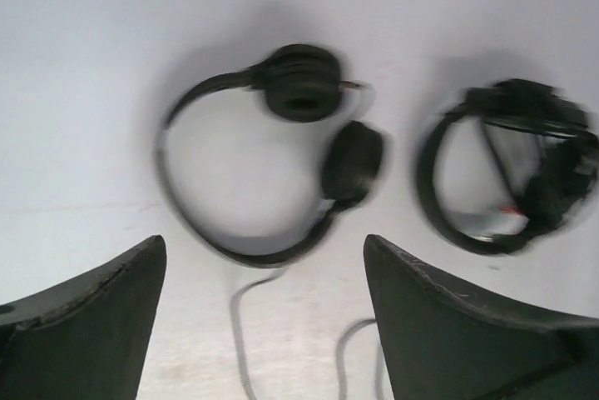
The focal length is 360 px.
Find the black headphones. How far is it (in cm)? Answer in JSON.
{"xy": [519, 106], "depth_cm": 31.9}
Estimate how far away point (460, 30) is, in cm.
36.1
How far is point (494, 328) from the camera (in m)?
0.06
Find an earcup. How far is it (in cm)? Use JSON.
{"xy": [353, 158], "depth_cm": 26.5}
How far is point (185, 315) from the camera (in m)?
0.30
